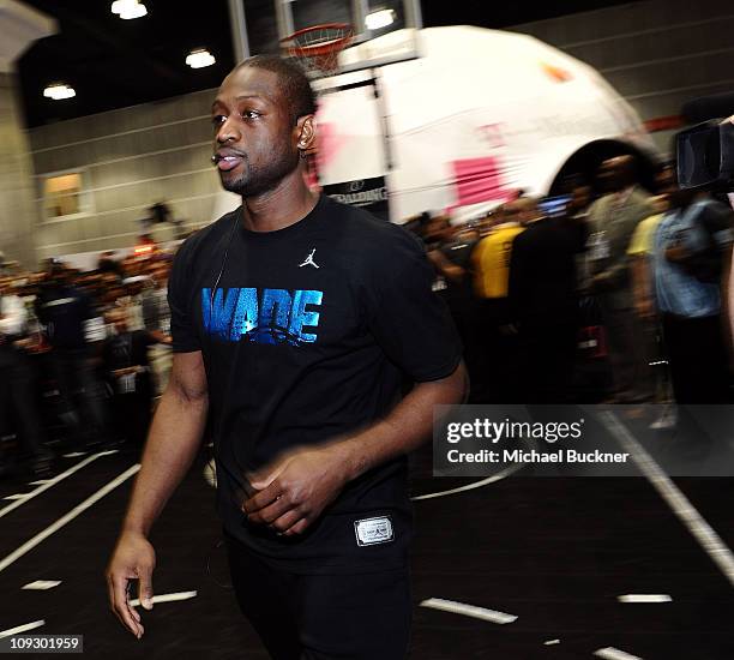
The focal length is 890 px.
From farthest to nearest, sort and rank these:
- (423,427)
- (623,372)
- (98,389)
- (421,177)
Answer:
1. (421,177)
2. (98,389)
3. (623,372)
4. (423,427)

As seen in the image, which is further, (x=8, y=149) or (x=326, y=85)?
(x=8, y=149)

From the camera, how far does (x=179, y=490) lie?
6484 mm

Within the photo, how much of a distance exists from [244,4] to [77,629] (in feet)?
20.2

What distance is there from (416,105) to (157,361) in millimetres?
4276

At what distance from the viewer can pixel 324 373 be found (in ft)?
6.03

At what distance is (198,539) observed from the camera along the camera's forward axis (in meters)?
5.21

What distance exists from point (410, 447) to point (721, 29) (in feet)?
52.4

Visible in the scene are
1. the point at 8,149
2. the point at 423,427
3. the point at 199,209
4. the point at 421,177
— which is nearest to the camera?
the point at 423,427

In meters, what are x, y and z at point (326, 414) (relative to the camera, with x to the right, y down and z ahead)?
(-0.08, 0.18, 1.84)

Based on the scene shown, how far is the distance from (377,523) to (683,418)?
15.1 ft

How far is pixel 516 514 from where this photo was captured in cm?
509

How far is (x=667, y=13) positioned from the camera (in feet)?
51.9

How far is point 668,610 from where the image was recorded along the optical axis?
364 cm

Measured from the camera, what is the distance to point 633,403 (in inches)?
271

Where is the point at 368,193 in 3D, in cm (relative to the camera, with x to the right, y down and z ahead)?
(1, -112, 730)

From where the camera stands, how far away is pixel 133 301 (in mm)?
8258

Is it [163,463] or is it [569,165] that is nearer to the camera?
[163,463]

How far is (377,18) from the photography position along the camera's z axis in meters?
7.90

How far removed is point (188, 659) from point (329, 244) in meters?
2.42

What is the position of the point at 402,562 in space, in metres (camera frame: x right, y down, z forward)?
(0.08, 0.49, 1.88)

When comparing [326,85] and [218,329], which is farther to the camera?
[326,85]

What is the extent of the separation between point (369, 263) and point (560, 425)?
508 cm
